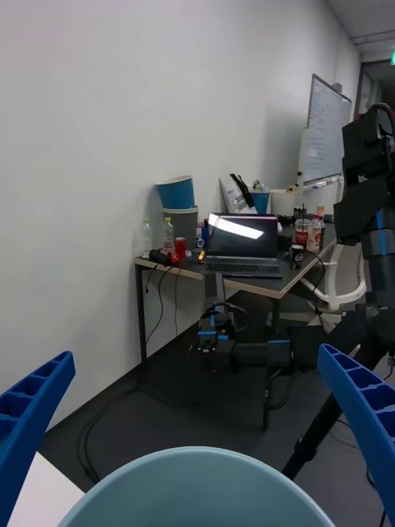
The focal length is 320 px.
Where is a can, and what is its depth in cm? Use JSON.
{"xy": [296, 253], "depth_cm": 152.5}
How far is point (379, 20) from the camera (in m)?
4.240
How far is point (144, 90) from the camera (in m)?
1.537
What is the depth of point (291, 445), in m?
1.405
